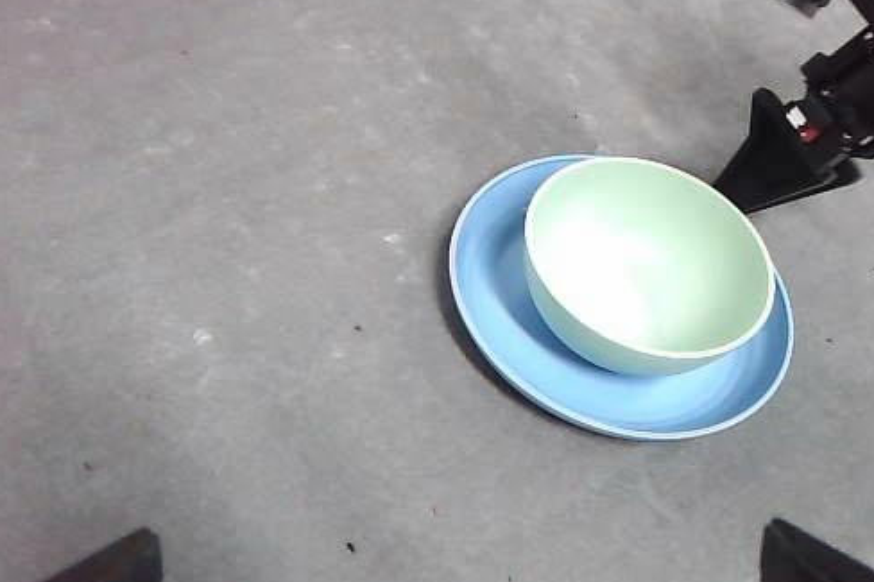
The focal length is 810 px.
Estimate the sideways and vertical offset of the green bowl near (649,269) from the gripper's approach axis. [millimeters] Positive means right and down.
(110, 55)

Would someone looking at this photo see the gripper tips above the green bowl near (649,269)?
no

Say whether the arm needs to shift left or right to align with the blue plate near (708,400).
right

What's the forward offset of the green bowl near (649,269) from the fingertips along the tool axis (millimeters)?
374

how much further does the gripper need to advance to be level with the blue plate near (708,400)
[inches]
11.9

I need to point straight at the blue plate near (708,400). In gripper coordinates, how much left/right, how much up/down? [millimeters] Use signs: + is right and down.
(131, 109)

